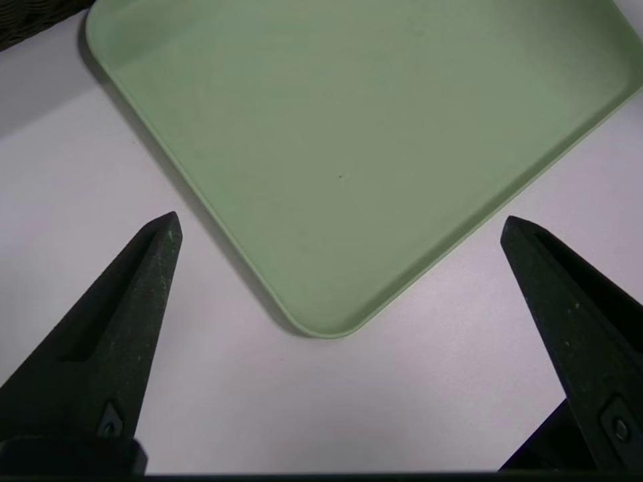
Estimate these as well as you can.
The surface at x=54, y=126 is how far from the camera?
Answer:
0.264 m.
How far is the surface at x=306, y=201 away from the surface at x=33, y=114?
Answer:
0.180 m.
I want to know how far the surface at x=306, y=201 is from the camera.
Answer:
0.293 m.
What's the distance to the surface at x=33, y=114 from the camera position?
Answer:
0.262 m.
